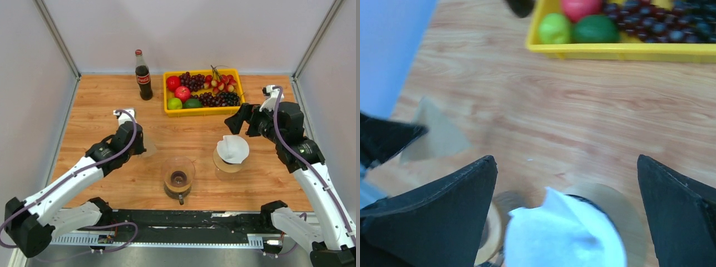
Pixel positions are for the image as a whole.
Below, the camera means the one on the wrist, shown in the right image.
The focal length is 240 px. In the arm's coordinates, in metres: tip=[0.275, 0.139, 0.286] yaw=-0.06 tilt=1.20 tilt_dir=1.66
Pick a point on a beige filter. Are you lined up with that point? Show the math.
Beige filter: pixel (439, 136)
Where the gripper would land if it went straight down: (628, 187)
Gap right in the image ≈ -0.275 m
Gap up in the image ≈ 0.082 m
Image right, in the arm's axes = (cos(yaw), sin(yaw)) = (cos(-0.06), sin(-0.06)) = (0.998, -0.060)
Image up, in the arm's axes = (-sin(yaw), cos(yaw)) = (0.060, 0.998)
Move = gap right × image right + gap up × image up = -0.275 × (0.998, -0.060) + 0.082 × (0.060, 0.998) = (-0.270, 0.098) m
New position = tip + move = (0.275, 0.139) + (-0.270, 0.098) = (0.005, 0.237) m
Length of the move = √((-0.270)² + 0.098²) = 0.287 m
Lined up (within 0.02 m)? 0.287 ≥ 0.02, so no
